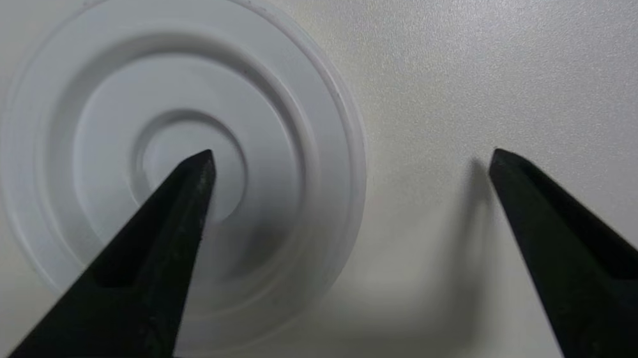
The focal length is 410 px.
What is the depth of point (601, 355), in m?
0.076
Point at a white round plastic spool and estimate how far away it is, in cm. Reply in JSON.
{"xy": [178, 71], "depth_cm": 11.4}
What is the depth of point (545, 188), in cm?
10.1
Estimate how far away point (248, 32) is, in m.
0.103
